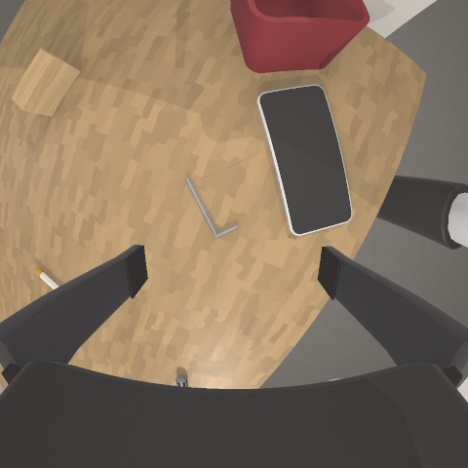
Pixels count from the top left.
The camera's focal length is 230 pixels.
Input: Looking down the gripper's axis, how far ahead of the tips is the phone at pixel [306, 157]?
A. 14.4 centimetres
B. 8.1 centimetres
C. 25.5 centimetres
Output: B
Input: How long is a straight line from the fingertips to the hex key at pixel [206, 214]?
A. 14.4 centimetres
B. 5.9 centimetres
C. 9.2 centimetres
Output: C
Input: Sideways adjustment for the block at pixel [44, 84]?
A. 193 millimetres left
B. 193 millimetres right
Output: A
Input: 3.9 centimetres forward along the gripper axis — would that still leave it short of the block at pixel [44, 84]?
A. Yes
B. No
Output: A
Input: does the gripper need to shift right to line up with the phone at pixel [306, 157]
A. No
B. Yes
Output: B
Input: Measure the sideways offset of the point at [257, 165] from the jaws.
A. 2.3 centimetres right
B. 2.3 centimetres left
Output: A
